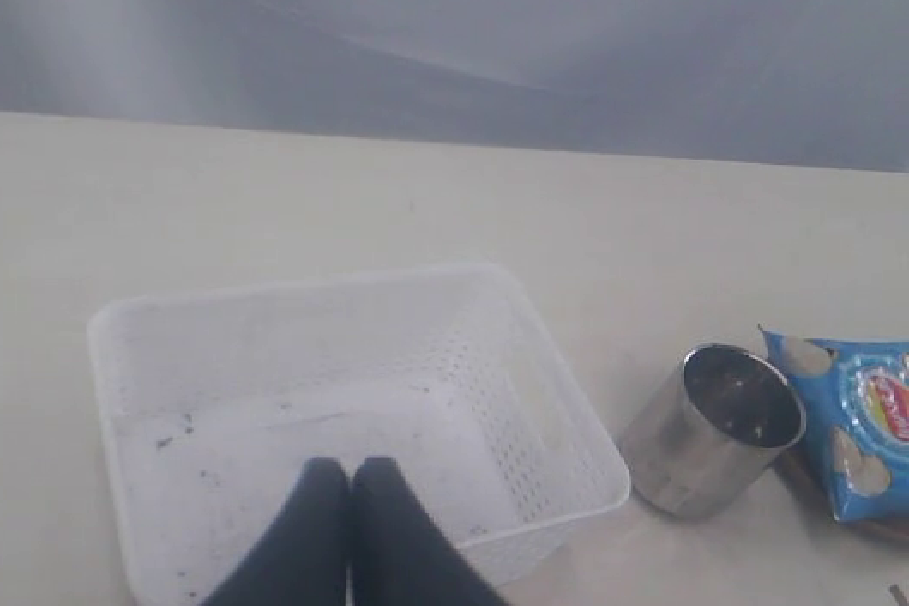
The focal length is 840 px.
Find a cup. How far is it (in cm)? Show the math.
Pixel: (710, 428)
Opposite edges: (639, 496), (773, 368)
Size in pixels = √((773 − 639)² + (496 − 368)²) = 185 px
Real size ≈ 10.1 cm
Depth = focal length × real size / size in pixels = 840 × 10.1 / 185 = 45.9 cm
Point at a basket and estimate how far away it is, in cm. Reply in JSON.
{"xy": [566, 452], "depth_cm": 42.4}
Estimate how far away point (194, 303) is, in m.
0.407
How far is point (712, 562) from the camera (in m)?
0.472
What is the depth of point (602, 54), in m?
0.977
